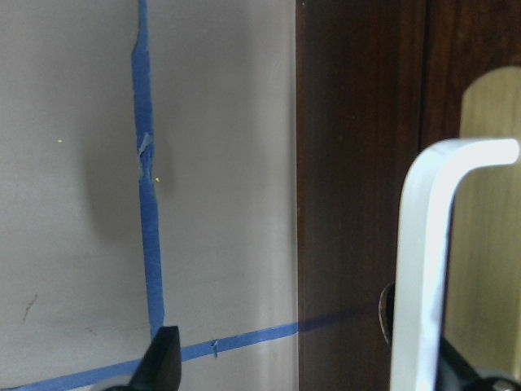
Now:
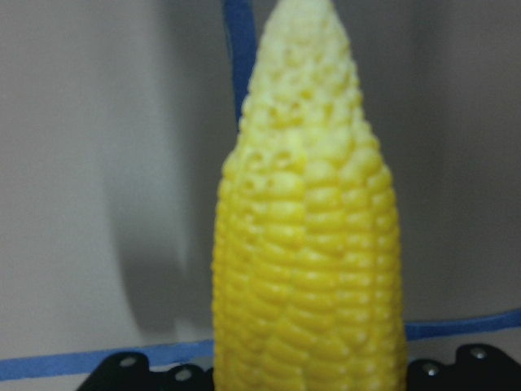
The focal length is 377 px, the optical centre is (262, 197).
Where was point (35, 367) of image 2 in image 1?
out of view
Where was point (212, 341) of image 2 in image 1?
out of view
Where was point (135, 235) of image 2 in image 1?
out of view
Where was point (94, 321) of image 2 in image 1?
out of view
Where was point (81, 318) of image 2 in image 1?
out of view
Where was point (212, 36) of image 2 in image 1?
out of view
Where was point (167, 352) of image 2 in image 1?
out of view
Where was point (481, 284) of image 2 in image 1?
out of view
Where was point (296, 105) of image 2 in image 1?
out of view
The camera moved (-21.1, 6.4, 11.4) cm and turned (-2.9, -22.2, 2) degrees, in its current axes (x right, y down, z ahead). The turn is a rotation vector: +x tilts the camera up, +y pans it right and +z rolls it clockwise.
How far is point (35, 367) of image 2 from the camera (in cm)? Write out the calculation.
In image 1: out of view, so can't triangulate
Estimated depth: about 15.8 cm
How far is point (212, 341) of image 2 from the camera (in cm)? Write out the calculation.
In image 1: out of view, so can't triangulate
Estimated depth: about 15.6 cm
